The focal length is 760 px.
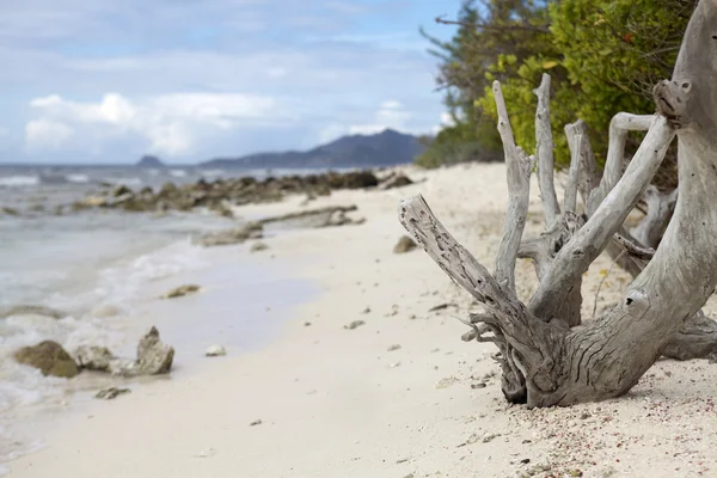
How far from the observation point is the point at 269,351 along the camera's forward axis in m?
8.34

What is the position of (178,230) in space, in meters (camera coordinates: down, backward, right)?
(-0.27, -22.47, -5.33)

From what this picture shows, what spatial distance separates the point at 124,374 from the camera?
7828 mm

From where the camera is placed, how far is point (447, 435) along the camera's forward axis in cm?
470

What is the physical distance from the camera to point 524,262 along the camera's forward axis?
1070 cm

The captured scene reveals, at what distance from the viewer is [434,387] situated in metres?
5.98

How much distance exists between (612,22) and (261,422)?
4.80m

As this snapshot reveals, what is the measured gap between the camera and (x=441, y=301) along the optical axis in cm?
915

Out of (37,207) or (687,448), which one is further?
(37,207)

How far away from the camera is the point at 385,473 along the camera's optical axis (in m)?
4.34

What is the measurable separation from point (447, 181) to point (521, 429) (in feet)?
78.6

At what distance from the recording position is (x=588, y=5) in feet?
26.1

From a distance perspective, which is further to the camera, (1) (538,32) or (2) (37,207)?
(2) (37,207)

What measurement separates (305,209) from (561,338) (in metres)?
21.1

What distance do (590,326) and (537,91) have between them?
2.35 m

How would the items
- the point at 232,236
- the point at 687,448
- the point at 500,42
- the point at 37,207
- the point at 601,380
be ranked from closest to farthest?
1. the point at 687,448
2. the point at 601,380
3. the point at 500,42
4. the point at 232,236
5. the point at 37,207

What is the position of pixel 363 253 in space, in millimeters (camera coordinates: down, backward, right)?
(285, -14453, 103)

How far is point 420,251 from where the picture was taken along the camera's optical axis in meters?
13.4

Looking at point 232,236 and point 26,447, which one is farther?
point 232,236

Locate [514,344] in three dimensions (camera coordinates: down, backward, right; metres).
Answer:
(0.63, -4.50, 0.93)

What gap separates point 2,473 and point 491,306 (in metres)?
3.83

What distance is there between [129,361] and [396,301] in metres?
3.43

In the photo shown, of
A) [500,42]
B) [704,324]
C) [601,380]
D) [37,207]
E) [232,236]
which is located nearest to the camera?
[601,380]
